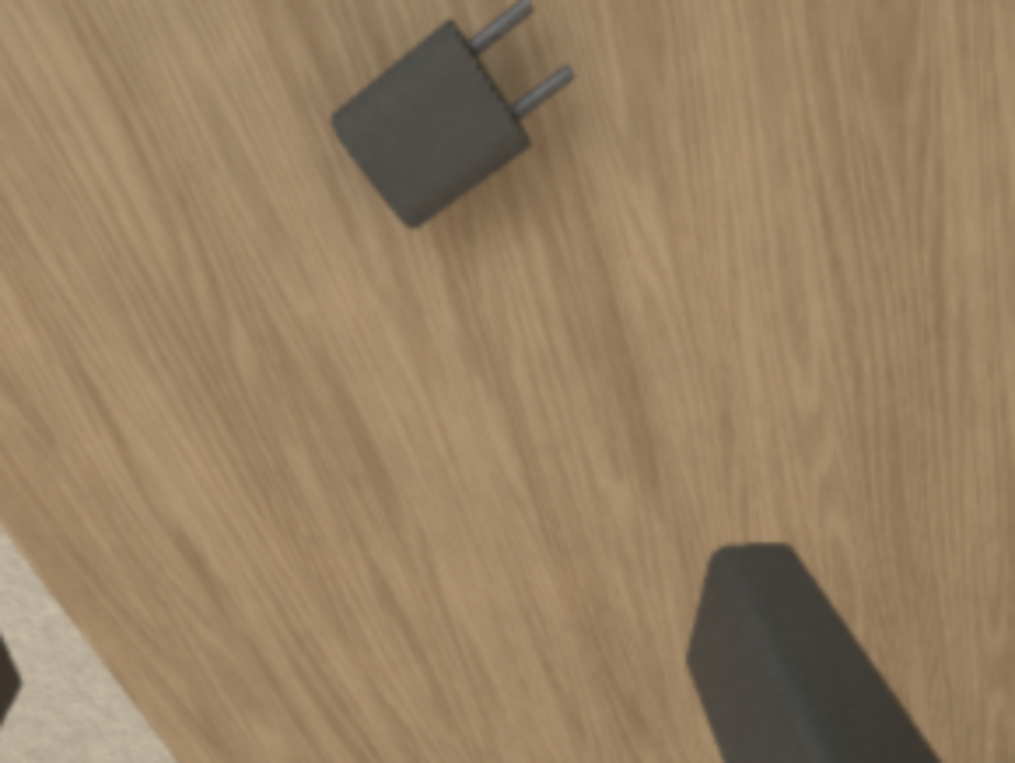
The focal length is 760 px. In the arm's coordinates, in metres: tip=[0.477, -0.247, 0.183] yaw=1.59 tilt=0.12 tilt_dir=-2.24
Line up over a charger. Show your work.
Charger: pixel (439, 120)
Where the gripper would land: (441, 235)
Offset right in the picture ≈ 0.002 m
Offset up in the picture ≈ 0.037 m
Picture right, in the arm's axes = (cos(yaw), sin(yaw)) = (cos(1.59), sin(1.59)) = (-0.019, 1.000)
Picture up, in the arm's axes = (-sin(yaw), cos(yaw)) = (-1.000, -0.019)
Move = offset right × picture right + offset up × picture up = 0.002 × (-0.019, 1.000) + 0.037 × (-1.000, -0.019) = (-0.037, 0.001) m
New position = tip + move = (0.477, -0.247) + (-0.037, 0.001) = (0.440, -0.246) m
Distance to move = √((-0.037)² + 0.001²) = 0.037 m
Lined up before moving (within 0.02 m)? 0.037 ≥ 0.02, so no
